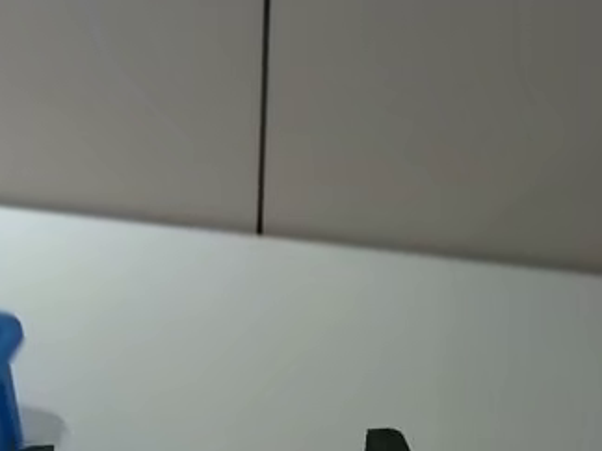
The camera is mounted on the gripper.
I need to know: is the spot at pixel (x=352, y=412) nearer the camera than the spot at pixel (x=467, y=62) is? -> yep
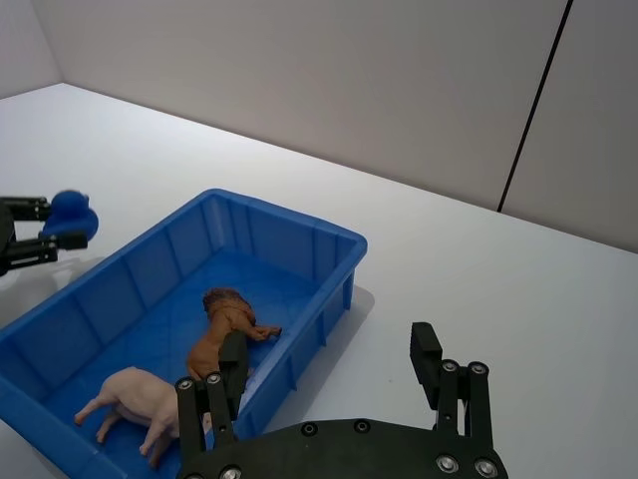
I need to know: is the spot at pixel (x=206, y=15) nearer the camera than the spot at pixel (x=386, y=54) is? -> nope
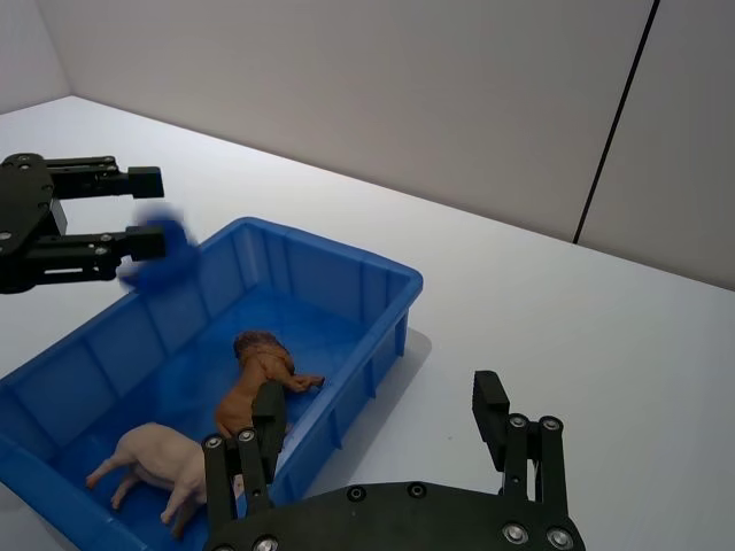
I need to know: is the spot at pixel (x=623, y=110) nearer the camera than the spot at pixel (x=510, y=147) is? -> yep
